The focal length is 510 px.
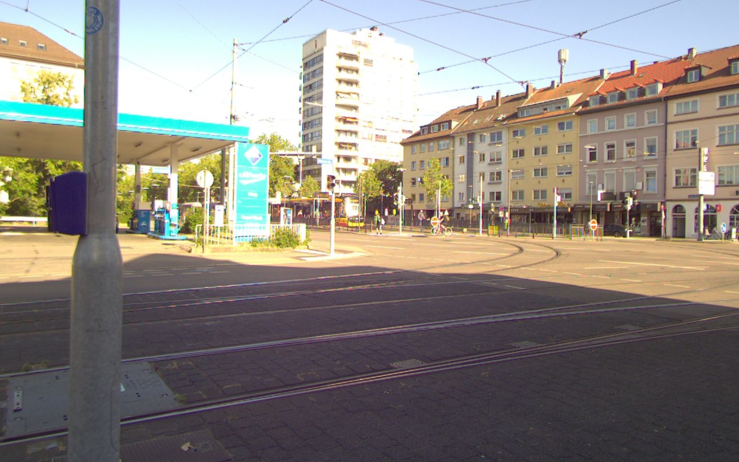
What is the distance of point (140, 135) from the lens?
23440 mm

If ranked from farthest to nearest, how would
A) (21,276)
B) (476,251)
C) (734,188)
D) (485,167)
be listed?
(485,167)
(734,188)
(476,251)
(21,276)

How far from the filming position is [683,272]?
44.0ft

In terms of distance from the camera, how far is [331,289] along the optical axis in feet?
29.7

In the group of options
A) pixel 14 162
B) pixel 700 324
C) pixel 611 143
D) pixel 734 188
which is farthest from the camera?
pixel 611 143

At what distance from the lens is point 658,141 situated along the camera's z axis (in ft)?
191

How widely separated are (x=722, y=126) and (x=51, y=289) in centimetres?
6123

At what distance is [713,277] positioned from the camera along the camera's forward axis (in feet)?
41.6

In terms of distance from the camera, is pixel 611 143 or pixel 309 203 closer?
pixel 309 203

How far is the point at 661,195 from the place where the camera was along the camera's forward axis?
5799cm

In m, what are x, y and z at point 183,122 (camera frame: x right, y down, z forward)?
(-8.19, -4.59, 21.89)

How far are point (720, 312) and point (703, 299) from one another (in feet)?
4.14

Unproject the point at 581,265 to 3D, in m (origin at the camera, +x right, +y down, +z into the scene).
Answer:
(5.69, 0.88, 14.60)

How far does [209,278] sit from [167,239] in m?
13.1

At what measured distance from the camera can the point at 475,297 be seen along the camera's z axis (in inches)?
337

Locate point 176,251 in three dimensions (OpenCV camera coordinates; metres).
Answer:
(-6.29, 0.64, 16.28)

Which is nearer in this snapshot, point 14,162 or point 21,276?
point 21,276

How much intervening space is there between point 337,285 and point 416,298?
1.83 meters

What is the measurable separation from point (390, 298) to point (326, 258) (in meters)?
8.02

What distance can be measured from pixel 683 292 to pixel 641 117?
5663 cm

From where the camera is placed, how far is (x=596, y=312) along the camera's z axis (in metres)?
7.64

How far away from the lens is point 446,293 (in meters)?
9.03

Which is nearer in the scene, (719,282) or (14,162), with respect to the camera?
(719,282)
